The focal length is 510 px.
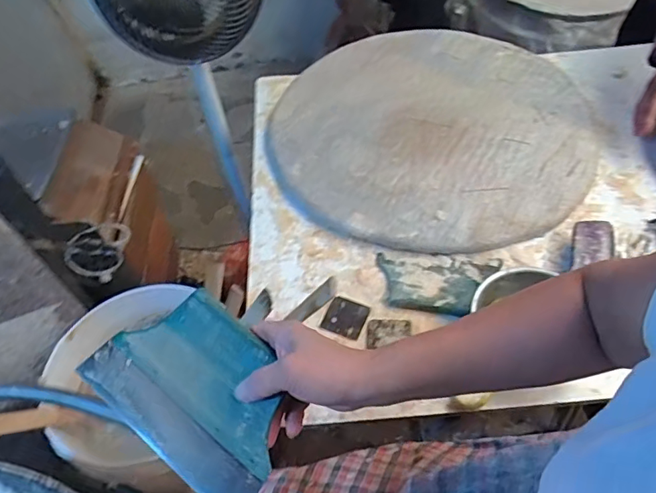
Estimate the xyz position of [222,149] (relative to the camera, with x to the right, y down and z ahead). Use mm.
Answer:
(-267, -245, 1326)

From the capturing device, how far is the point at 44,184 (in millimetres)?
1395

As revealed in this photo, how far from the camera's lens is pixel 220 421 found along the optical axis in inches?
16.82

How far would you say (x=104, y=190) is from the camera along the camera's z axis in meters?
1.286

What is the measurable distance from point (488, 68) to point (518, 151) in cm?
24.7

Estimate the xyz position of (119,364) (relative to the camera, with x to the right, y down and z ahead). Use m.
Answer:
(-0.185, 0.105, 0.461)

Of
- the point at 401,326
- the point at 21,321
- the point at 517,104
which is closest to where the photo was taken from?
the point at 401,326

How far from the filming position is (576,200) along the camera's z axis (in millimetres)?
860

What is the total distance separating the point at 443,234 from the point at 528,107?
0.372 m

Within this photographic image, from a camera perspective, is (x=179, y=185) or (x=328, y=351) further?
(x=179, y=185)

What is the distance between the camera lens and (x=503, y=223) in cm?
83.5

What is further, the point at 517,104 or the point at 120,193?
the point at 120,193

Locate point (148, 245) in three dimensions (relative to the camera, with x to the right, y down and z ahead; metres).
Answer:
(-0.594, -0.001, 1.730)

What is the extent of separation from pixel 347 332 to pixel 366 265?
128 mm

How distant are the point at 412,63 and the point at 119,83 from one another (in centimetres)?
179.5

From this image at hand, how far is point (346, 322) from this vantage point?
76.5 centimetres

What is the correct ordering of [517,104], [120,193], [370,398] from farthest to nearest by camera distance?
1. [120,193]
2. [517,104]
3. [370,398]

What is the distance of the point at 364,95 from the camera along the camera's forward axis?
3.489 ft

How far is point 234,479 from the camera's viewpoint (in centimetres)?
40.8

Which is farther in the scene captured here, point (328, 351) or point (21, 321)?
point (21, 321)

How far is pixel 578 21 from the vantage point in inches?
66.95

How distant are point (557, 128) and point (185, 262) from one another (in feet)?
3.904

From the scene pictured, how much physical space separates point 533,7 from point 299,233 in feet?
4.432
